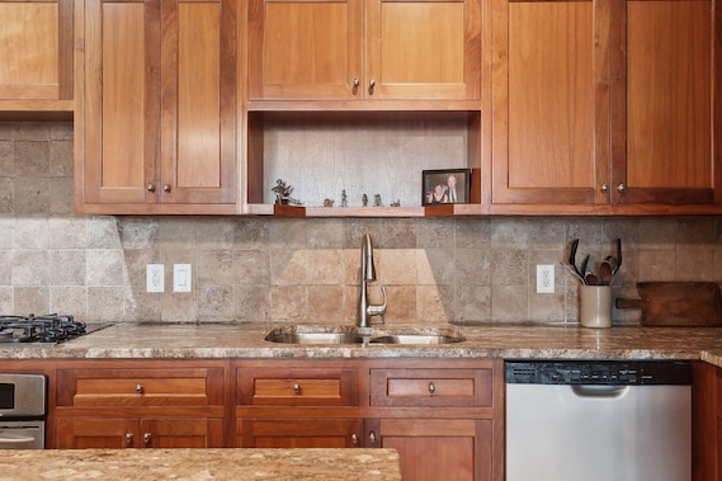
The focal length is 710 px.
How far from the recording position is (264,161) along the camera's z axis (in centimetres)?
300

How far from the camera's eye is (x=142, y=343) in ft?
7.97

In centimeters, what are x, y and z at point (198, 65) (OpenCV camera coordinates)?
(-60, -65, 265)

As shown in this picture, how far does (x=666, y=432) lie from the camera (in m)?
2.26

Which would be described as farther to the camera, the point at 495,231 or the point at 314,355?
the point at 495,231

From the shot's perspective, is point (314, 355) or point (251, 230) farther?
point (251, 230)

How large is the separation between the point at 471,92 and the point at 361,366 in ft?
3.56

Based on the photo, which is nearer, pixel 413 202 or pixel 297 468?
pixel 297 468

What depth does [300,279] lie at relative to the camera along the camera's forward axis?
2.98 meters

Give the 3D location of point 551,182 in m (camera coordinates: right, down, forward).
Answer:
(0.70, -0.22, 2.61)

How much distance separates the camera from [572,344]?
2.39 metres

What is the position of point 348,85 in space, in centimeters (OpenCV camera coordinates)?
(-5, -58, 264)

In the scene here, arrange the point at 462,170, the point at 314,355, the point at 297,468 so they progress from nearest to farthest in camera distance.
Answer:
1. the point at 297,468
2. the point at 314,355
3. the point at 462,170

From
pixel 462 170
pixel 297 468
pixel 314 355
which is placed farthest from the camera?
pixel 462 170

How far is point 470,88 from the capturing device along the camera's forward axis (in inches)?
103

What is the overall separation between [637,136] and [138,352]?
1921 millimetres

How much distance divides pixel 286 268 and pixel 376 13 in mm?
1088

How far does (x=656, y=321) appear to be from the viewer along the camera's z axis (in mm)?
2878

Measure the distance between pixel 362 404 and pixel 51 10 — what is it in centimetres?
185

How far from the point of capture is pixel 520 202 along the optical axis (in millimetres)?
2613

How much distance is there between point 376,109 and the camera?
2641 mm

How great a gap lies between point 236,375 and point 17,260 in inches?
50.6

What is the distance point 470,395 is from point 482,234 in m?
0.85
